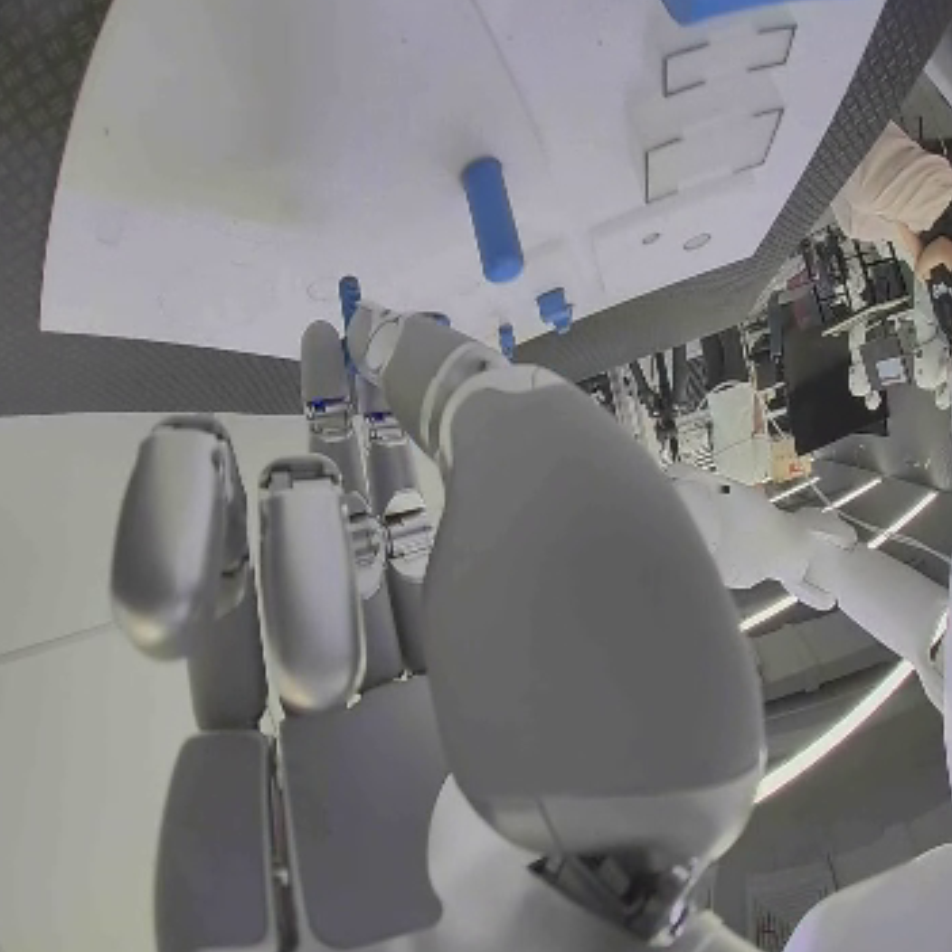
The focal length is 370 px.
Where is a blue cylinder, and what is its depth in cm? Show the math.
Pixel: (486, 196)
Edges: (479, 161), (507, 280)
Size in pixels = √((507 − 479)² + (280 − 161)²) = 122 px
True size ≈ 4.5 cm
Depth = focal length × true size / size in pixels = 370 × 4.5 / 122 = 13.6 cm
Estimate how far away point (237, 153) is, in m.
0.098
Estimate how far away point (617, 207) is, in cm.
18.5
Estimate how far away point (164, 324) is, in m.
0.167
